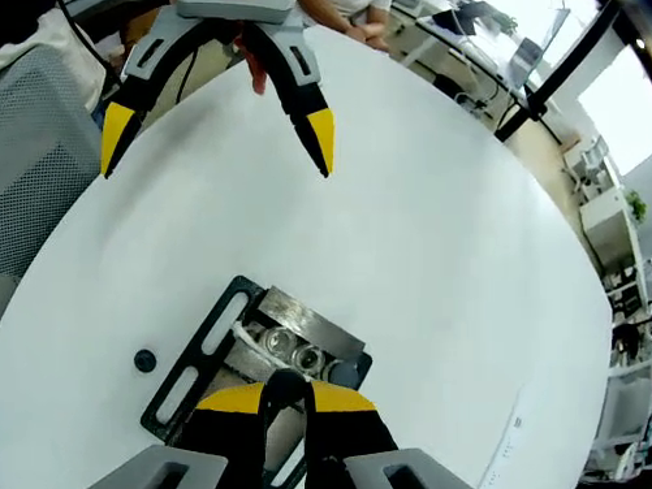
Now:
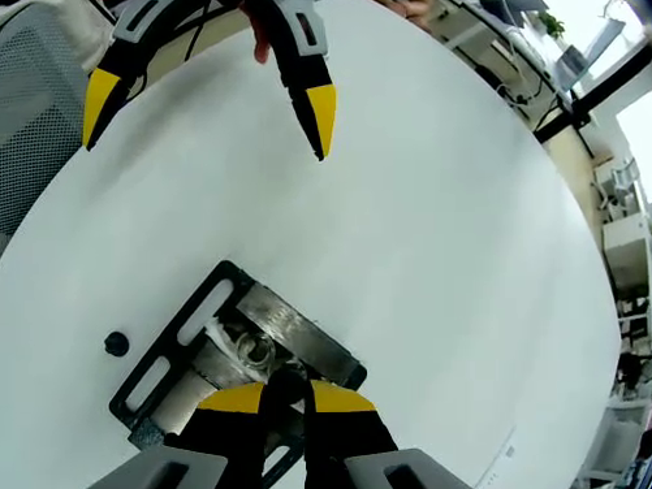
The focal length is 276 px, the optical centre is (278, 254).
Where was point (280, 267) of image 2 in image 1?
[287, 276]
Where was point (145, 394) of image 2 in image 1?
[175, 405]
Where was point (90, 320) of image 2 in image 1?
[116, 341]
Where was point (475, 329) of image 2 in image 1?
[465, 315]
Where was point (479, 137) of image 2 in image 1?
[449, 145]
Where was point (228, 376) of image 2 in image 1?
[258, 368]
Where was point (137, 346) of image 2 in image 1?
[164, 361]
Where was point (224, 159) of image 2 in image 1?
[228, 187]
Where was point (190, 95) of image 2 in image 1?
[191, 131]
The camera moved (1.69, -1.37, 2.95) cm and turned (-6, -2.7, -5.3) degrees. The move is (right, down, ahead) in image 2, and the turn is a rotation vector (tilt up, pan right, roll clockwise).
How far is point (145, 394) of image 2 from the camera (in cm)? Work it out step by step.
Same point in image 1: (175, 405)
Lens distortion: too large to triangulate
Depth by eye ≈ 16.8 cm
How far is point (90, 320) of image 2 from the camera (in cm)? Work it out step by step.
Same point in image 1: (116, 341)
Lens distortion: too large to triangulate
Depth by eye ≈ 17.4 cm
